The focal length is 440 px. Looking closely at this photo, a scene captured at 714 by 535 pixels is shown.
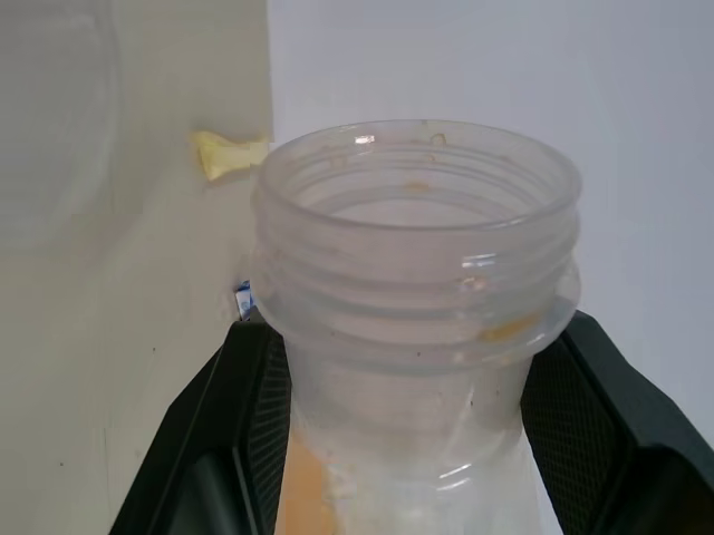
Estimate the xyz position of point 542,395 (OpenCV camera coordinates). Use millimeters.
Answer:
(33, 22, 74)

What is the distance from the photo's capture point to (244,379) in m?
0.065

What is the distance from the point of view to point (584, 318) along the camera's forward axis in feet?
0.240

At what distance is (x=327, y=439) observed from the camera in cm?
8.5

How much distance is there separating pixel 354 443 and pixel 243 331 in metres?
0.031

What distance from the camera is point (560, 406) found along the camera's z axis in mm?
70

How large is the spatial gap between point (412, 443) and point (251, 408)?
0.034 meters

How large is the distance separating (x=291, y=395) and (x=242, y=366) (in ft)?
0.056

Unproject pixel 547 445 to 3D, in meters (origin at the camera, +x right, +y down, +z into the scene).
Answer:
(0.033, 0.030, 0.073)

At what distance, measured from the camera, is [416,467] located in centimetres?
8.6

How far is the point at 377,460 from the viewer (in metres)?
0.085

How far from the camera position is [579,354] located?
6.7 centimetres

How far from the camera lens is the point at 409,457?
84 millimetres
